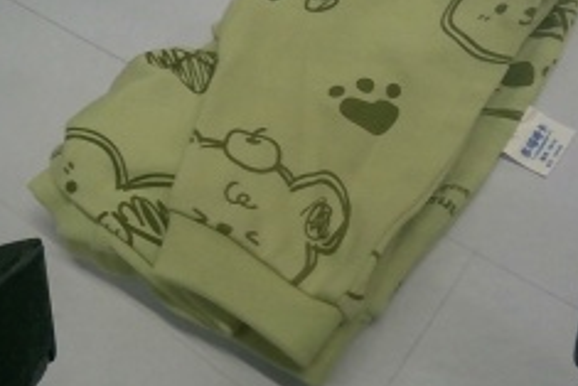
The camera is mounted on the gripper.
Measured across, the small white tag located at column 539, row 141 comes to 20 mm.
